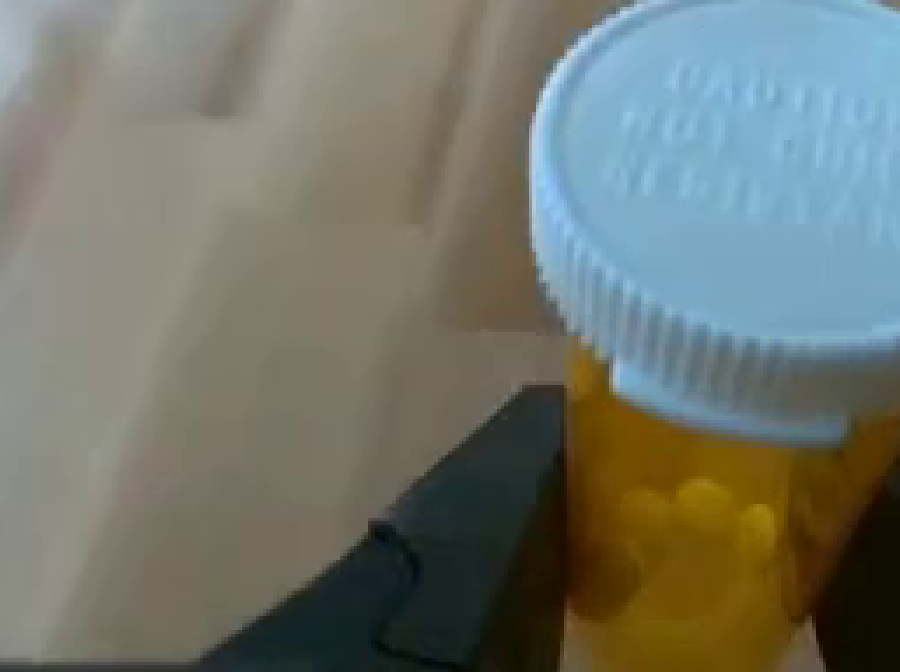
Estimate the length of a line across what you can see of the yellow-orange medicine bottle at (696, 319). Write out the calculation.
Real size ≈ 4.4 cm
Opposite edges: (568, 522), (892, 11)
Size in pixels = sqrt((892 - 568)^2 + (522 - 11)^2) = 605 px
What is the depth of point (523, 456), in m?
0.087
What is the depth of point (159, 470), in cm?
20.6
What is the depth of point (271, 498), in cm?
20.1
